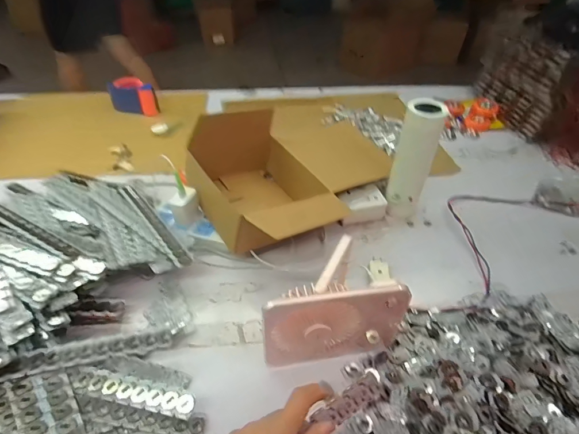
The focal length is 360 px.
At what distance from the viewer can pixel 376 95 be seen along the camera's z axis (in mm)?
1089

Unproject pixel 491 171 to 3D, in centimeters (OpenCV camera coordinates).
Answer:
(48.3, -10.9, 86.7)

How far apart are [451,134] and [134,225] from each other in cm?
80.5

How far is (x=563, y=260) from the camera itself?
63.5 cm

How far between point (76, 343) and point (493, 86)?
1.171m

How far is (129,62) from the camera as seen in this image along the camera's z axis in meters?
2.193

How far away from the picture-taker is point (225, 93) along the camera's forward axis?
1118 mm

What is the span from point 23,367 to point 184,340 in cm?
18.4

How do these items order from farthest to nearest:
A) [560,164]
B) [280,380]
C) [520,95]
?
[520,95]
[560,164]
[280,380]

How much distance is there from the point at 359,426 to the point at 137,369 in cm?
28.6

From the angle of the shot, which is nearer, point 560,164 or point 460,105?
point 560,164

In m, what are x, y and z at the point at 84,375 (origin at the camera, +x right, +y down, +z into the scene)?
(-0.245, 0.189, 0.431)

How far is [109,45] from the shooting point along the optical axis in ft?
7.252

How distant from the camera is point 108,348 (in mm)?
447

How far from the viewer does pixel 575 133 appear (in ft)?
2.934

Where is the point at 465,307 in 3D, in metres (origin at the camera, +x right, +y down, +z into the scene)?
(0.271, 0.139, 0.556)

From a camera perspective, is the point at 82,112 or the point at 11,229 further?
the point at 82,112

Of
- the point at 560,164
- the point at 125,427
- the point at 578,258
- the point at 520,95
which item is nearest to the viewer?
the point at 125,427

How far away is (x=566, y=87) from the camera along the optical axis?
856 millimetres

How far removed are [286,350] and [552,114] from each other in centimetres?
89.7

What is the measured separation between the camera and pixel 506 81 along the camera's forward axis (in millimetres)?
1013

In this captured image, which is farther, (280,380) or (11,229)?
(11,229)

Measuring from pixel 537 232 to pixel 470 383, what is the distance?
0.365 m
